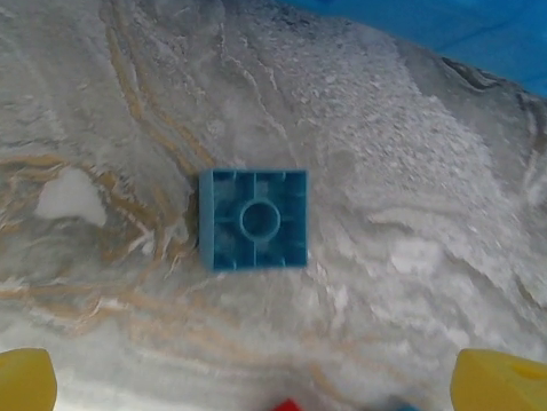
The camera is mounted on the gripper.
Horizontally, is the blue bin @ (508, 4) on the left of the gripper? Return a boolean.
False

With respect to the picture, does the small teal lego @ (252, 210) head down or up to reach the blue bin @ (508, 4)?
up

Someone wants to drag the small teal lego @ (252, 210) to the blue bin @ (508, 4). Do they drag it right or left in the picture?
right

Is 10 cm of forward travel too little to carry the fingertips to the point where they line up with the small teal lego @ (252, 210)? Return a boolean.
False

